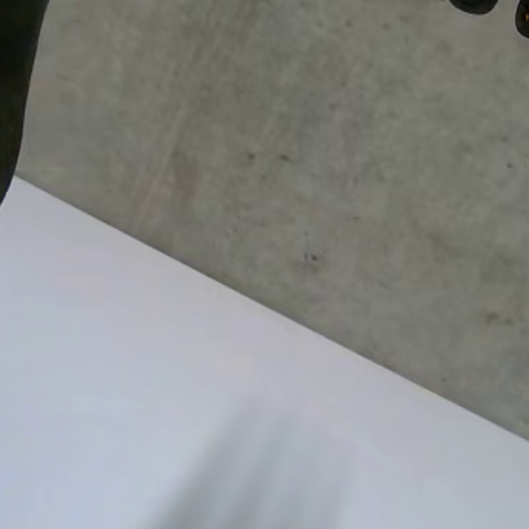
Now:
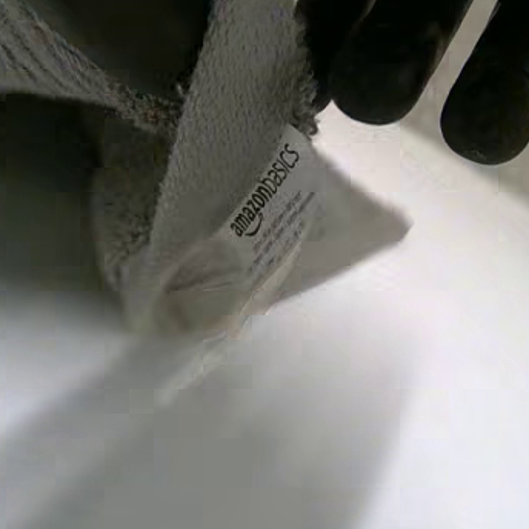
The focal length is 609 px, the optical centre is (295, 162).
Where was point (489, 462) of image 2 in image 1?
out of view
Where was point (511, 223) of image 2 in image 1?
[403, 423]
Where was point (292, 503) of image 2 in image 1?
out of view
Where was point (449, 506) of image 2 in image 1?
out of view
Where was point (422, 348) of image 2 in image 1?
out of view
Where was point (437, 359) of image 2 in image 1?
out of view
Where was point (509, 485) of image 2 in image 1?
out of view
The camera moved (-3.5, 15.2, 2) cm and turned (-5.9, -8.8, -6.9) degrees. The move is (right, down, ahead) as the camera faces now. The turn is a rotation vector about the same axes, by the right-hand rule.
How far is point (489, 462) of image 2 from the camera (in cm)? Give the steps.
Same point in image 1: out of view, so can't triangulate
Depth ≈ 23.7 cm
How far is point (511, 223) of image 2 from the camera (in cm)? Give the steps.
Same point in image 1: (403, 423)
Lens distortion: small
With the camera's turn undone = (403, 423) rotated by (5.9, 8.8, 6.9) degrees = (468, 376)
Shift in y = 376 - 223 = 153 px
Pixels from centre = 376 - 162 = 214 px
Depth = (focal length · move down - pixels from centre · move ahead) / shift = (609 · 15.2 - 214 · 2) / 153 = (9256.8 - 428) / 153 = 8828.8 / 153 = 57.7 cm
